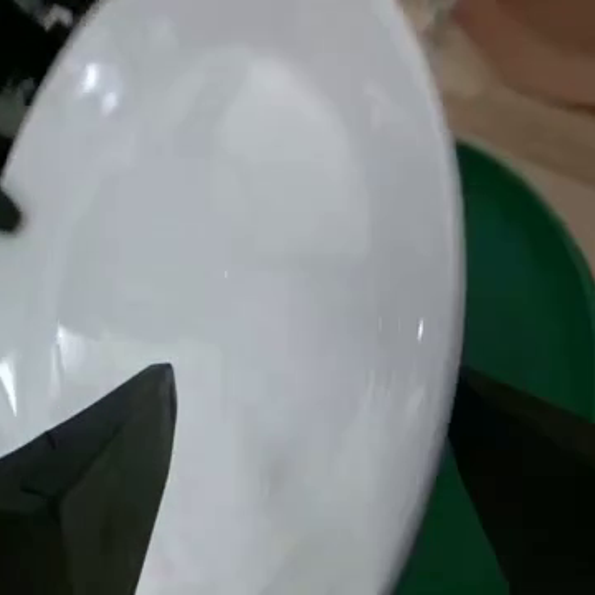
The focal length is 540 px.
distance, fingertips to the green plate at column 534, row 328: 0.15 metres
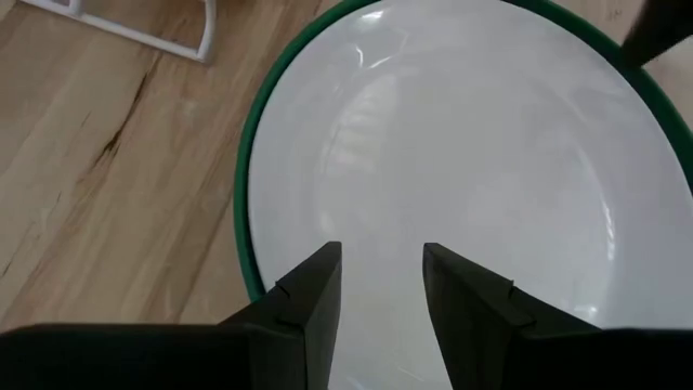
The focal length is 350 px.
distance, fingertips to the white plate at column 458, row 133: 0.13 metres
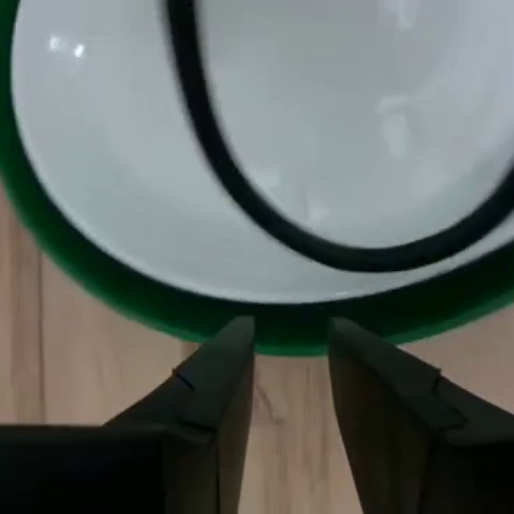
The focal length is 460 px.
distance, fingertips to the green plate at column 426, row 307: 0.08 metres
